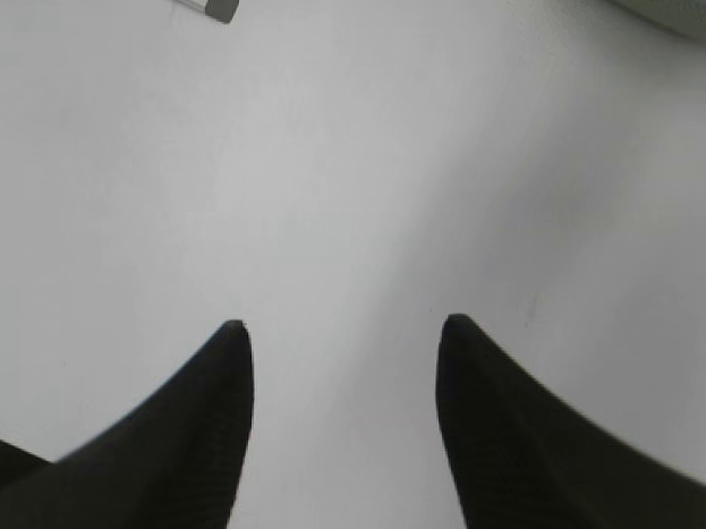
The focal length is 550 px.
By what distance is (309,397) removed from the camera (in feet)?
1.074

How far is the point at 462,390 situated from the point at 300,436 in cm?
25.0

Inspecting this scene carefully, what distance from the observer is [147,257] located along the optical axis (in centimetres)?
31.2

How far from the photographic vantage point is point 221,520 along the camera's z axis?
0.100 metres

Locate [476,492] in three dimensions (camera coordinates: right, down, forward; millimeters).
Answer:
(21, 39, 97)

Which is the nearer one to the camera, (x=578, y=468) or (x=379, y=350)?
(x=578, y=468)

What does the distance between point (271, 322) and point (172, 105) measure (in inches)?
5.07

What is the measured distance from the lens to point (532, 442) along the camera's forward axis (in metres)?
0.075

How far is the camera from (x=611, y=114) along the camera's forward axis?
0.283 metres

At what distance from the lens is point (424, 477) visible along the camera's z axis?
1.101ft

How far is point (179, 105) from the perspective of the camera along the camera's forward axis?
0.291 m

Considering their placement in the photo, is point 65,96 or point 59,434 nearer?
point 65,96

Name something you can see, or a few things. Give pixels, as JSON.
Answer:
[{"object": "eraser", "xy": [209, 5]}]

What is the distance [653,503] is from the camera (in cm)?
6.1

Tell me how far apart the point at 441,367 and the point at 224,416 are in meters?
0.045

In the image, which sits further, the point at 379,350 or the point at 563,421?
the point at 379,350

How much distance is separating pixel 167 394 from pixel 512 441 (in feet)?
0.171

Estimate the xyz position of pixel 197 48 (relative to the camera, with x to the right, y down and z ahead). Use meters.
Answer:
(-0.080, -0.111, 0.284)
